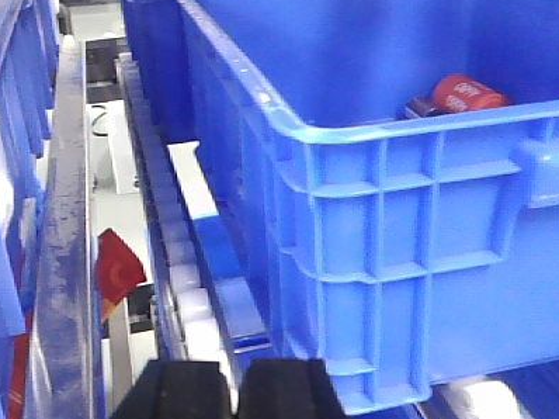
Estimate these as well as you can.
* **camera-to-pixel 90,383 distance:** 37.2 cm
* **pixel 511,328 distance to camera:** 38.9 cm
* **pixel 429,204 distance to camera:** 33.2 cm
